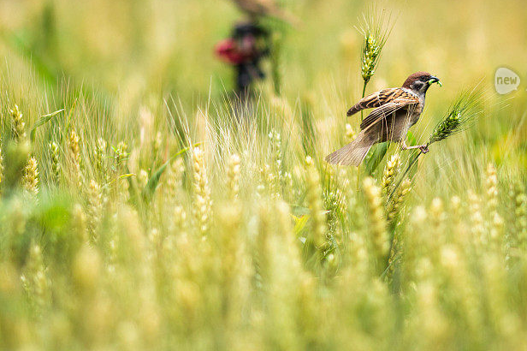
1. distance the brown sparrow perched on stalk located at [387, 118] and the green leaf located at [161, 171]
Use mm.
That's roughly 251 mm.
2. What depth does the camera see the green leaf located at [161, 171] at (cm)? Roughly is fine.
101 cm or so.
